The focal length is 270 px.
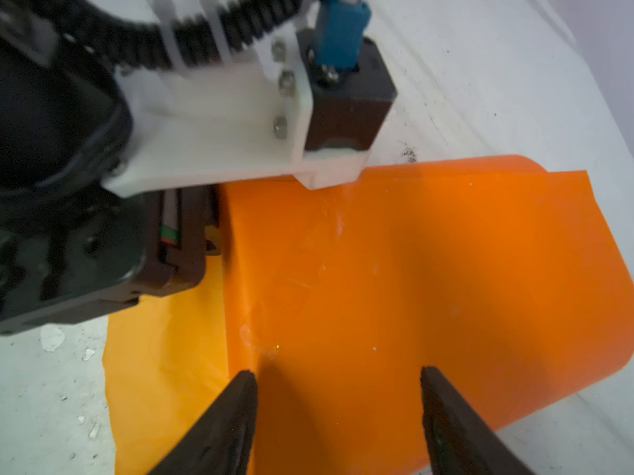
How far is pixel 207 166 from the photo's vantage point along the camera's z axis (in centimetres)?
8.6

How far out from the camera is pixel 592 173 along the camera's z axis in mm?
283

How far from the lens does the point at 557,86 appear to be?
0.303m

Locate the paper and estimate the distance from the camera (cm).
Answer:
(412, 267), 12.9 cm

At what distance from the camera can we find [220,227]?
0.428 feet

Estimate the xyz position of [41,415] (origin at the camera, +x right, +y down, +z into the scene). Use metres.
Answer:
(-0.149, 0.090, 0.159)

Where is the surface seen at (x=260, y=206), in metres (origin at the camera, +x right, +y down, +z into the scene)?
(-0.024, -0.013, 0.120)

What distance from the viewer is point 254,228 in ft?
0.385

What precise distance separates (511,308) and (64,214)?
191mm

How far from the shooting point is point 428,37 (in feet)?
0.914

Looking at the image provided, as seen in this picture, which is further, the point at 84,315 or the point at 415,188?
the point at 415,188

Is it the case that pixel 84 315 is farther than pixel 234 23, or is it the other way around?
pixel 84 315

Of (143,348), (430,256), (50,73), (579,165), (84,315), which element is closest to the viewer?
(50,73)

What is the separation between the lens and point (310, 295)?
0.378 feet

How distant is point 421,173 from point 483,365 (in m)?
0.095

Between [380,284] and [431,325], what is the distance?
0.031 metres

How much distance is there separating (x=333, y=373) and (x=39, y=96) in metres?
0.118

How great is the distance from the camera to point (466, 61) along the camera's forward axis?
0.283 m
